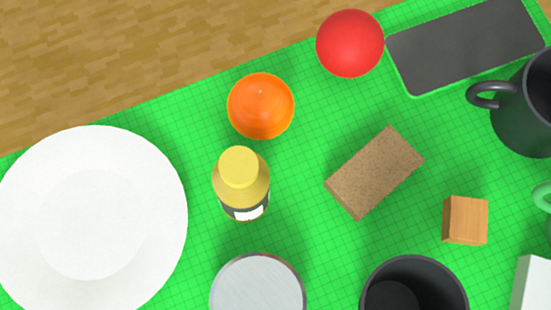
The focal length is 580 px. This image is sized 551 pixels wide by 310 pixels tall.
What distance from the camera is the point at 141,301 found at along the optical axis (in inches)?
20.30

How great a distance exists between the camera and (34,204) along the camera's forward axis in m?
0.55

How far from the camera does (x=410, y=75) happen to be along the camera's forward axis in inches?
23.03

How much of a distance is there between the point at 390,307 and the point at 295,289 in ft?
0.31

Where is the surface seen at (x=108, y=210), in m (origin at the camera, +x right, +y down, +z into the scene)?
(-0.159, 0.053, 0.549)

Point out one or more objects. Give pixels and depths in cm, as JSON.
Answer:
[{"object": "cup", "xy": [414, 302], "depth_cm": 53.1}, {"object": "plate", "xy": [87, 225], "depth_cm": 54.5}, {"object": "can", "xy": [257, 300], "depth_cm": 49.9}]

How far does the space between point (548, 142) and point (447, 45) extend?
138 millimetres

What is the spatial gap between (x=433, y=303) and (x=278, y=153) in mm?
195

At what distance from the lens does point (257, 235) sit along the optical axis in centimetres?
54.9

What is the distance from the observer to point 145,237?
1.779ft

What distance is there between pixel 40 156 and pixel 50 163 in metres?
0.01

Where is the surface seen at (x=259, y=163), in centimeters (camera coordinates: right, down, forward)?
(-1.3, 0.7, 45.7)

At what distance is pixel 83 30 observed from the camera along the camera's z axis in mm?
1541

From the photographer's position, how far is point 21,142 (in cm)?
145.7

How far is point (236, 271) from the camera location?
0.51m
